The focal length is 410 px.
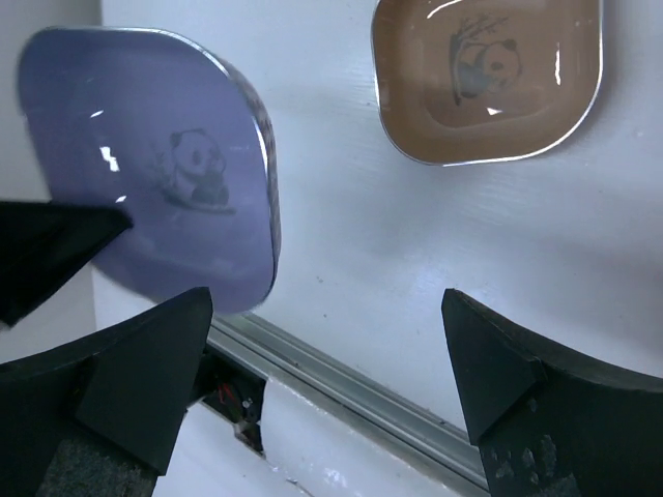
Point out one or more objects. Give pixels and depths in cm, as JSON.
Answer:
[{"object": "brown plate", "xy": [487, 78], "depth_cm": 29.1}, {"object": "metal rail", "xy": [342, 383], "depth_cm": 44.4}, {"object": "purple plate", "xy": [155, 166], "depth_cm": 23.6}]

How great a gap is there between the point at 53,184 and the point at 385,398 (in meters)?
0.339

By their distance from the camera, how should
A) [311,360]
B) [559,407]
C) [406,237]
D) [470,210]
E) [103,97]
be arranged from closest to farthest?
[559,407], [103,97], [470,210], [406,237], [311,360]

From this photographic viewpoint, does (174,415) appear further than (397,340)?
No

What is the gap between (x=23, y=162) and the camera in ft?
1.800

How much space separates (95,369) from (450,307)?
0.106 m

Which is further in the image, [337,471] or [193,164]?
[337,471]

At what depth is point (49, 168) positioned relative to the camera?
22.5 centimetres

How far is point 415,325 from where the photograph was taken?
373 mm

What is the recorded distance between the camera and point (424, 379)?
0.382 meters

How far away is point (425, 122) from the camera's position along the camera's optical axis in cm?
32.0

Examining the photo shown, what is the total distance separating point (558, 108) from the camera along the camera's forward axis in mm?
268

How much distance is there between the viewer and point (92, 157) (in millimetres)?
230

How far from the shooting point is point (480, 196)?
314 millimetres

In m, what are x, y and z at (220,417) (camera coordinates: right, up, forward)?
(-0.175, -0.250, 0.587)

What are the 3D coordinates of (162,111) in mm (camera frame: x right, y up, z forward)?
(-92, 70, 209)

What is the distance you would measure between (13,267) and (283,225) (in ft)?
0.827

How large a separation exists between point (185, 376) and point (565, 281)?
27.1cm
